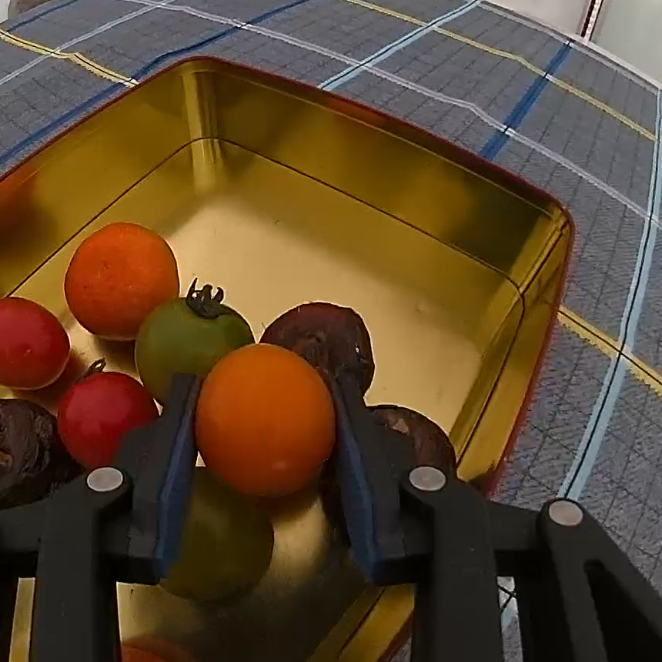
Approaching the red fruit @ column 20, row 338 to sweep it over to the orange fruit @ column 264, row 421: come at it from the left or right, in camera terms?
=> left
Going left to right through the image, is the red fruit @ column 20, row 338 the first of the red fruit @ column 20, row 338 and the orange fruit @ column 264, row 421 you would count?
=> yes
